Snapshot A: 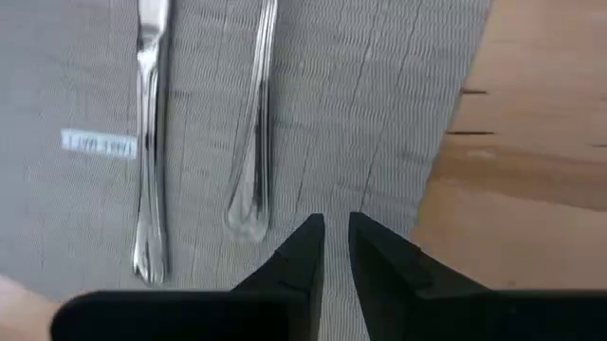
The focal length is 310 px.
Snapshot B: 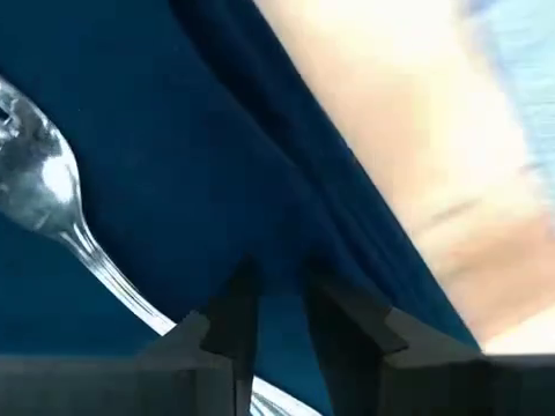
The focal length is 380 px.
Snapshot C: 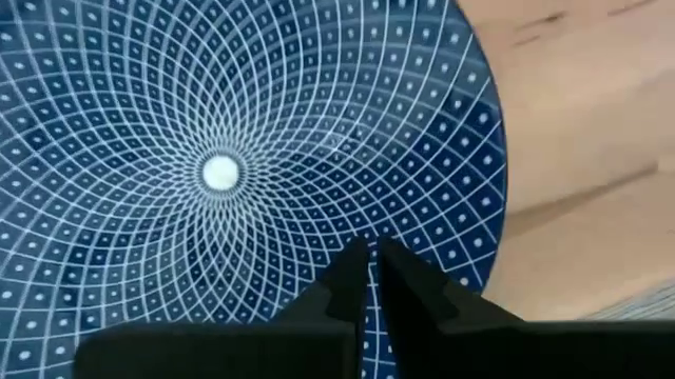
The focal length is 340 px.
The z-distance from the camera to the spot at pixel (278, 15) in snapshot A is 10.8cm.
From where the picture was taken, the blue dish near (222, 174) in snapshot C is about 13.7cm away.
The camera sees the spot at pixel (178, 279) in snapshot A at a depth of 14.7cm.
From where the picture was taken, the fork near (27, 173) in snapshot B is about 9.0cm away.
